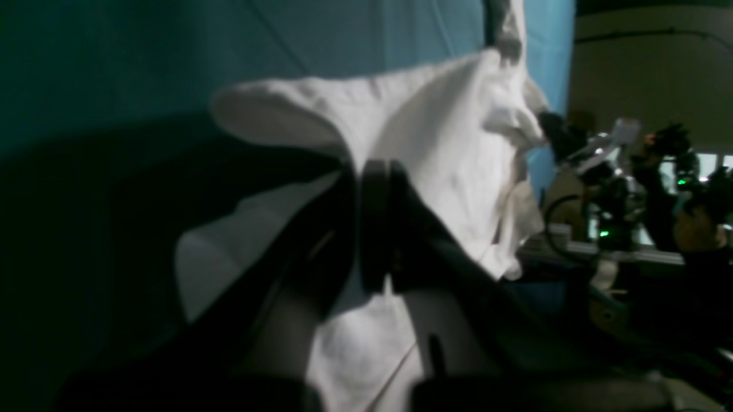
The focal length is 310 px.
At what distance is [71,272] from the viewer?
10.7 cm

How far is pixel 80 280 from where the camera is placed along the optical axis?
0.109m

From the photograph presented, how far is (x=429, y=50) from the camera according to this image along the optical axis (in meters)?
0.275

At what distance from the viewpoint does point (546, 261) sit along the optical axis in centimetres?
104.3

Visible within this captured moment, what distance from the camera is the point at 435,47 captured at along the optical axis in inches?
11.24

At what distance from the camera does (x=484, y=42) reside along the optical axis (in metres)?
0.379

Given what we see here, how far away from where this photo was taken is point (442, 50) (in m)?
0.297

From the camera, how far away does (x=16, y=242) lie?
0.313 feet
